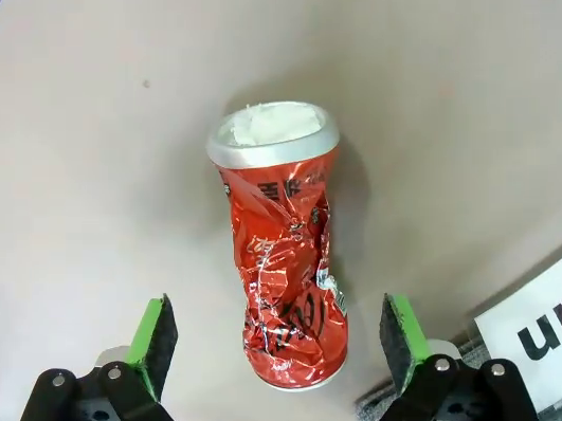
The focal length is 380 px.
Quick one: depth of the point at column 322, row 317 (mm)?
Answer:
174
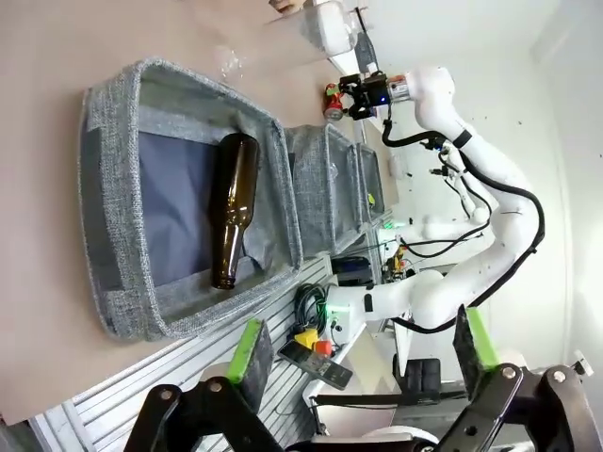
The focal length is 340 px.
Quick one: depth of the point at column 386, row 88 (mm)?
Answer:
853
